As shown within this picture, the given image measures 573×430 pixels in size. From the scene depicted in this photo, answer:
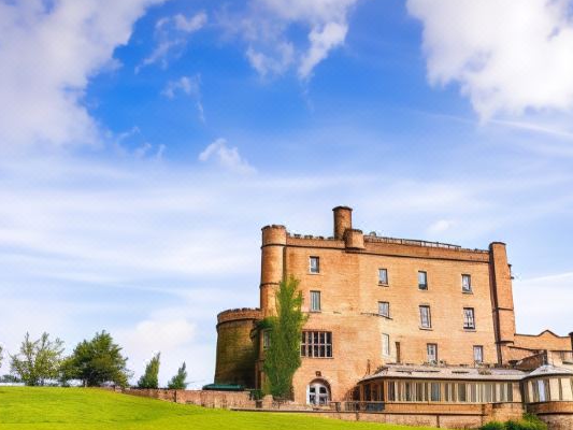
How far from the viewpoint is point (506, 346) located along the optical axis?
6020 centimetres

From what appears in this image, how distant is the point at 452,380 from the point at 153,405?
20.8 meters

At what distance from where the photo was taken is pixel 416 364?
55097mm

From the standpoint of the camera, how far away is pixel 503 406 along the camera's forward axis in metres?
45.6

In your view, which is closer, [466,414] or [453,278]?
[466,414]

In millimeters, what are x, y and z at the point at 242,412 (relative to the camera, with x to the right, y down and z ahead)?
(-2482, 11538, 39990)

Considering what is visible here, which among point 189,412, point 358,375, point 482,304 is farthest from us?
point 482,304

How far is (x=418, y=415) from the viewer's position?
1763 inches

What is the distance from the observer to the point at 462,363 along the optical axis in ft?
193

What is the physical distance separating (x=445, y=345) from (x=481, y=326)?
4147 millimetres

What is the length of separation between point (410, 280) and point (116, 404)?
30095mm

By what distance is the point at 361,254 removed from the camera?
5995cm

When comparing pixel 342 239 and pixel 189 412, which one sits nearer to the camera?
pixel 189 412

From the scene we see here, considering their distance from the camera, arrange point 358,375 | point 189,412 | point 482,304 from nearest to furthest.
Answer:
point 189,412, point 358,375, point 482,304

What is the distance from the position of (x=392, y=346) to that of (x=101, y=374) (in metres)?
26.7

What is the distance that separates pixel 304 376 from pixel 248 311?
9246 mm

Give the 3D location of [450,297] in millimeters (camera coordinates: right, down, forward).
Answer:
(15287, 7646, 61219)

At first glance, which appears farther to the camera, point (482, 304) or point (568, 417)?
point (482, 304)

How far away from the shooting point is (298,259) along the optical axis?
5792 centimetres

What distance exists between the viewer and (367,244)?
60.5 m

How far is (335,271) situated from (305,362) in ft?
31.2

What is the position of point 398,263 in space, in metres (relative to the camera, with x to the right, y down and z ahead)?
(10.31, 4.50, 61.03)

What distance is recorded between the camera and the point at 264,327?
51.5 meters
